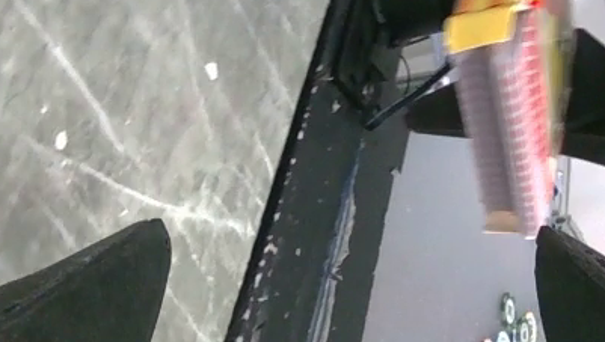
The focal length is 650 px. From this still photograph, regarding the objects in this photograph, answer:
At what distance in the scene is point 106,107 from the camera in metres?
0.33

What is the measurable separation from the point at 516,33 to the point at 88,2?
0.808ft

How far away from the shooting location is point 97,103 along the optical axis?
325 mm

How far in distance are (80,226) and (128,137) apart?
2.03 inches

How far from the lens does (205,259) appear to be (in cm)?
36.8

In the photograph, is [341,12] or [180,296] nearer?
[180,296]

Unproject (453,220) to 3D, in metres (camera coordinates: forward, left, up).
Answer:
(0.613, -0.146, -0.048)

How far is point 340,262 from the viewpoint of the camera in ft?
1.49

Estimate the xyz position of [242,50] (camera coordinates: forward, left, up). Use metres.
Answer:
(0.409, 0.036, 0.075)

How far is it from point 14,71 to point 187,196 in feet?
0.35

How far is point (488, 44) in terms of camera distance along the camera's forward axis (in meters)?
0.14

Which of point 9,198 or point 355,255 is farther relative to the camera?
point 355,255

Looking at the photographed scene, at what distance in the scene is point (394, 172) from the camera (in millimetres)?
533

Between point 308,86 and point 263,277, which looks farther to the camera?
point 308,86

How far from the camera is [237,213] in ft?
1.28

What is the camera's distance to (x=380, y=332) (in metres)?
0.49

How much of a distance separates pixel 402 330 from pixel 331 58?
0.22 meters

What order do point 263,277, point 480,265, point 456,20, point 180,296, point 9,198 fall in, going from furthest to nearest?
point 480,265, point 263,277, point 180,296, point 9,198, point 456,20

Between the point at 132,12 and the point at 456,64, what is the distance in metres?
0.24

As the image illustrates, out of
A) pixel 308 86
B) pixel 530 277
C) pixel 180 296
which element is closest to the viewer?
pixel 180 296

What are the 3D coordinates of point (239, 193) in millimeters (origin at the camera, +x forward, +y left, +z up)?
(394, 36, -13)

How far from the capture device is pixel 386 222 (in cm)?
51.4

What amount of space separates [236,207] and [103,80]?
0.351 feet
